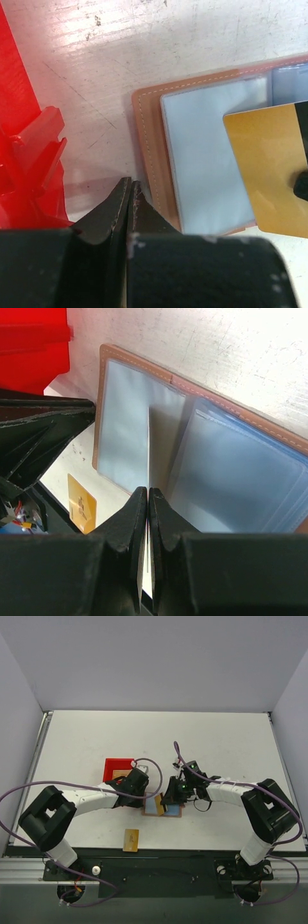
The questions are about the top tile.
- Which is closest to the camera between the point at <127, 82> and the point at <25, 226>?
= point at <25, 226>
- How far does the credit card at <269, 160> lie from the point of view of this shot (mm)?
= 137
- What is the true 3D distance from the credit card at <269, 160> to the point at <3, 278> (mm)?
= 135
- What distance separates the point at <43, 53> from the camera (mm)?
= 119
